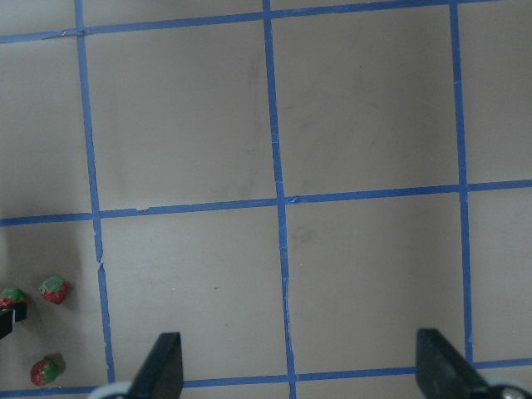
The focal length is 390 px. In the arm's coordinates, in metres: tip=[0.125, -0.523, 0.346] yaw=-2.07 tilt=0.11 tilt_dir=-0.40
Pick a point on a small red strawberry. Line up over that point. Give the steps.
Small red strawberry: at (54, 288)
Where the gripper would land: (283, 246)
Error right in the picture ≈ -0.295 m
Error up in the picture ≈ -0.047 m
Picture right, in the arm's axes = (cos(yaw), sin(yaw)) = (cos(-2.07), sin(-2.07)) = (-0.479, -0.878)
Picture up, in the arm's axes = (-sin(yaw), cos(yaw)) = (0.878, -0.479)
Move = error right × picture right + error up × picture up = -0.295 × (-0.479, -0.878) + (-0.047) × (0.878, -0.479) = (0.100, 0.282) m
Target = tip + move = (0.125, -0.523) + (0.100, 0.282) = (0.225, -0.241) m
Distance to move = √(0.100² + 0.282²) = 0.299 m
Already lined up (within 0.02 m)? 0.299 ≥ 0.02, so no
